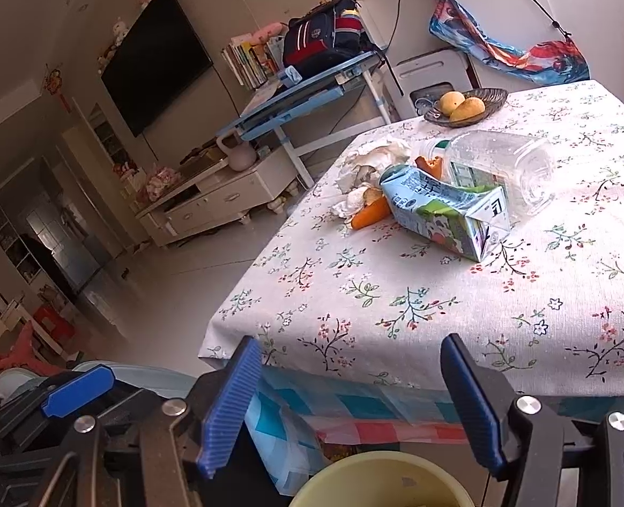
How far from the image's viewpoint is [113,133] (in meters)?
2.65

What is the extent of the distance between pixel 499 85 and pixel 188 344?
1.65 metres

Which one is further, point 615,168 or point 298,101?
point 298,101

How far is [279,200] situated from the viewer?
181.2cm

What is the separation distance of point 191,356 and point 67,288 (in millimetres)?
3856

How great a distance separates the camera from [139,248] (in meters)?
3.52

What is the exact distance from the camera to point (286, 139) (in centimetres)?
169.6

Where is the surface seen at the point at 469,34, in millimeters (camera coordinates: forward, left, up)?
(913, -549, 819)

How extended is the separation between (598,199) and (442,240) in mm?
141

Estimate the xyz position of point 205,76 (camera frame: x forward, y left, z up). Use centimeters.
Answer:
(183.7, 71.9, 113.0)

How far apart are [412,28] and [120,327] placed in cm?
250.2

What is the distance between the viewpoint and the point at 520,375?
0.17 metres

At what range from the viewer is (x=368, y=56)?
3.540 ft

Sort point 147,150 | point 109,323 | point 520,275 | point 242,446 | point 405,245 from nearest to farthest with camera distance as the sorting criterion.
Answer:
point 520,275 < point 405,245 < point 242,446 < point 109,323 < point 147,150

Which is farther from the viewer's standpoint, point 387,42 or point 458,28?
point 387,42

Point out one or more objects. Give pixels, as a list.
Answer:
- clear plastic bottle (502,163)

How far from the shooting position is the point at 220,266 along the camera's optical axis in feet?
5.64

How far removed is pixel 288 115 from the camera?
4.204 ft
